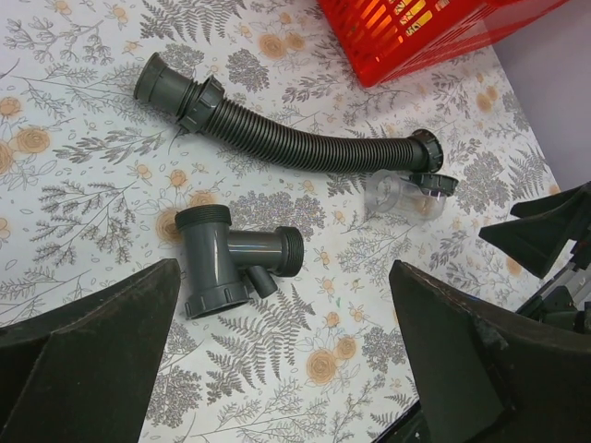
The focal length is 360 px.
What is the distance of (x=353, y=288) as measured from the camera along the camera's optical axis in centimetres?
47.4

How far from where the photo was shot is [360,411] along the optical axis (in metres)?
0.442

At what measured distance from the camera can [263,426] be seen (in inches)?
15.40

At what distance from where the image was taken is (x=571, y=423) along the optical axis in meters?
0.059

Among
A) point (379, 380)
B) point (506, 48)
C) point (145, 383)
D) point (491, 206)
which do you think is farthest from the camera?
point (506, 48)

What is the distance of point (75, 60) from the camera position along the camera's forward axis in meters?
0.389

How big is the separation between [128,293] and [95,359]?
0.072ft

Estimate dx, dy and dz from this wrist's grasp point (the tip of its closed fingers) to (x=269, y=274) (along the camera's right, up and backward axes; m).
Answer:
(-0.019, -0.035, -0.241)

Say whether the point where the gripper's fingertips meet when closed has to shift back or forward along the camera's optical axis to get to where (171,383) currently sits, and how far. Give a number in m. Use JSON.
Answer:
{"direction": "forward", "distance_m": 0.213}

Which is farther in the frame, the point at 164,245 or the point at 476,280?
the point at 476,280

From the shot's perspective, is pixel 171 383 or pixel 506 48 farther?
pixel 506 48

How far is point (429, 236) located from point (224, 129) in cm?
34.5

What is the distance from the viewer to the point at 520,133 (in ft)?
2.319

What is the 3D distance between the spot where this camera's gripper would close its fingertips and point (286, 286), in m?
0.292

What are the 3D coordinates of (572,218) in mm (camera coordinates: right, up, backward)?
(261, 6, -327)

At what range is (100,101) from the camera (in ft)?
1.283

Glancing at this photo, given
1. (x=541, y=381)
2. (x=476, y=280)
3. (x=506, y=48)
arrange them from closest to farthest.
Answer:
(x=541, y=381)
(x=476, y=280)
(x=506, y=48)

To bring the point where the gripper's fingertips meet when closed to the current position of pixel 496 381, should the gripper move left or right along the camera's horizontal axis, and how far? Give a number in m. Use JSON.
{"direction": "right", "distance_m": 0.045}

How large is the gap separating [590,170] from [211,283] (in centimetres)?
78.5

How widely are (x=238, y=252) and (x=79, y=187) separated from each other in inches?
6.88

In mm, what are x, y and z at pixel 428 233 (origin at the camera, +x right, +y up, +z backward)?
(214, -13, -550)

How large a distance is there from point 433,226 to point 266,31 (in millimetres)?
377

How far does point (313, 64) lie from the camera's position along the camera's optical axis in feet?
1.723

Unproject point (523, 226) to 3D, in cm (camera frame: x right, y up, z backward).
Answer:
(24.3, -0.2, -37.1)

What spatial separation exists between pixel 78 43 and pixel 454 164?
1.847 feet

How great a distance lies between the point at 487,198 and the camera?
0.624 meters

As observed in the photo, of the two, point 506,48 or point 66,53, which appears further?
point 506,48
